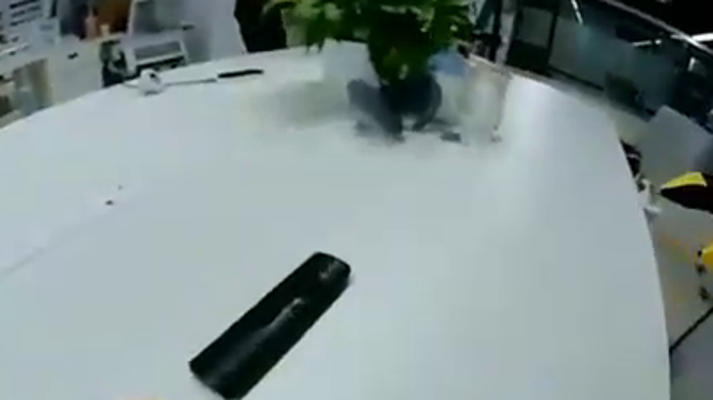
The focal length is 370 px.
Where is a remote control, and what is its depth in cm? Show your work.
Pixel: (271, 321)
Edge pixels: (254, 304), (295, 344)
Size in pixels = √((295 - 254)² + (344 - 304)²) = 57 px
True size ≈ 4.1 cm
Distance from the camera = focal length · true size / size in pixels = 370 · 4.1 / 57 = 26.6 cm
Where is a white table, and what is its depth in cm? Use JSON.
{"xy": [480, 246], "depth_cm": 36.2}
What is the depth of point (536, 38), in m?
4.103
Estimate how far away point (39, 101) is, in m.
1.950
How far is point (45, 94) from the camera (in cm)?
185.7
